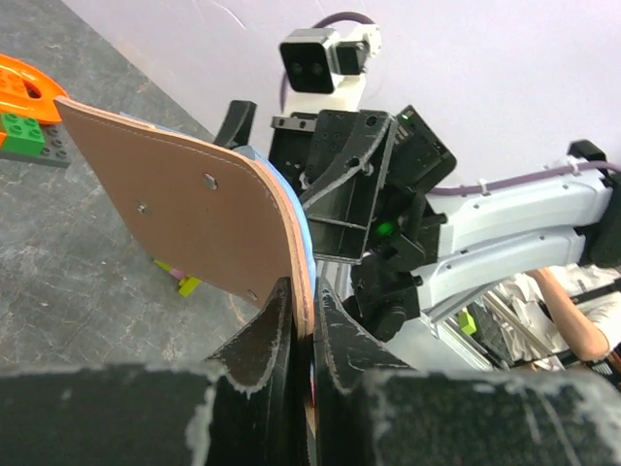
> Please tell me the depth of pixel x=75, y=259 as seen from the camera. A rough figure will do.
37cm
> From the camera, how far is pixel x=332, y=363? A rough figure will do.
7cm
> Pixel x=29, y=258 is how far from the camera? A rough figure will do.
34cm
> Okay, pixel x=588, y=74 versus pixel x=290, y=290: which one's closer to the camera?
pixel x=290, y=290
> What's the range from the camera to pixel x=610, y=326? A rough figure will do.
128cm
> What's the distance to pixel x=601, y=282 from the camera position? A rough figure will do.
141cm
